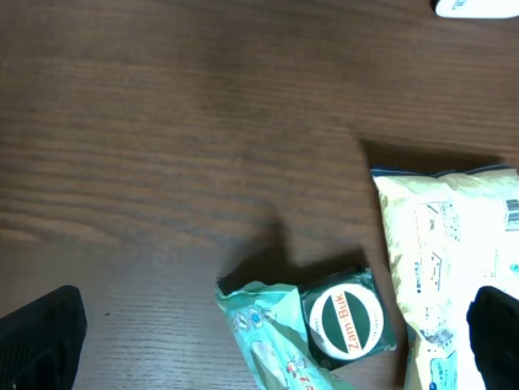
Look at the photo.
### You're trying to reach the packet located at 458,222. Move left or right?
Right.

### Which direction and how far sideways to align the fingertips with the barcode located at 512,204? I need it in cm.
Right by 17.7 centimeters.

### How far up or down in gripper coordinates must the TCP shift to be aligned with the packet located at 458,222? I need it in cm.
Down by 8.2 centimeters.

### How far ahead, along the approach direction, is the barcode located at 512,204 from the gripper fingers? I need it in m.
Around 0.182 meters.

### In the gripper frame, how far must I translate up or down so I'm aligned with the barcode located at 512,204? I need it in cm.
Down by 8.1 centimeters.

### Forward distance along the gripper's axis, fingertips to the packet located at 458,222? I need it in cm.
Around 16.1 centimeters.

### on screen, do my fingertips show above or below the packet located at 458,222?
Below.

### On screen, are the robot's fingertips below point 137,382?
No.

